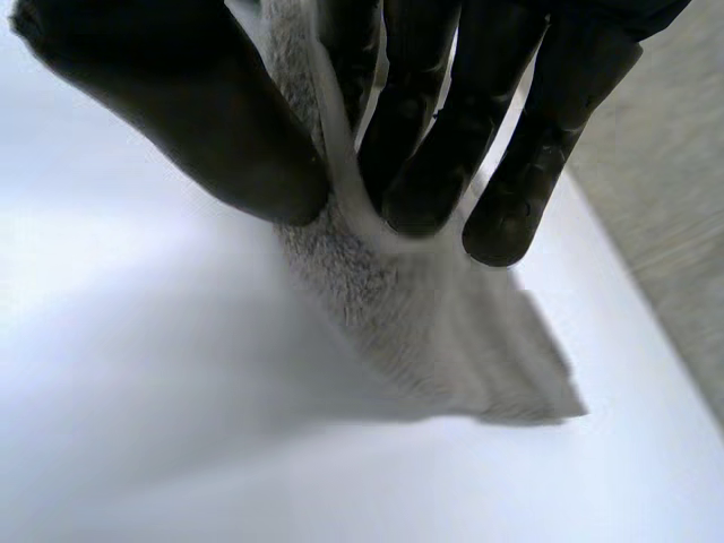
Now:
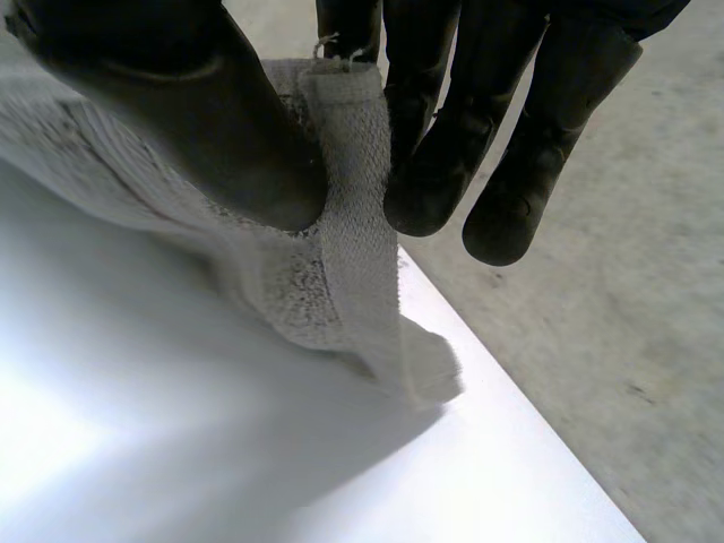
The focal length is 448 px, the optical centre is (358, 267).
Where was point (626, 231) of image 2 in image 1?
out of view
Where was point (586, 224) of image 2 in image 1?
out of view
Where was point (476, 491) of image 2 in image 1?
out of view
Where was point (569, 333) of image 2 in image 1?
out of view
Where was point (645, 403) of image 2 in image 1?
out of view
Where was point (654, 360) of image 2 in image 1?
out of view
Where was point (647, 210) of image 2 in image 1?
out of view
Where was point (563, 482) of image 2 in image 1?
out of view
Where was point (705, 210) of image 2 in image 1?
out of view
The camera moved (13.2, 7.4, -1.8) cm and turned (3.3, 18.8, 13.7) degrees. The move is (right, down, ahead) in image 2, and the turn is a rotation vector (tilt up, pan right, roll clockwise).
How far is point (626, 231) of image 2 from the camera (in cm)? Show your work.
Same point in image 1: out of view, so can't triangulate
Depth ~ 50.5 cm
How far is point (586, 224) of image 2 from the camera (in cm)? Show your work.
Same point in image 1: out of view, so can't triangulate
Depth ~ 52.8 cm
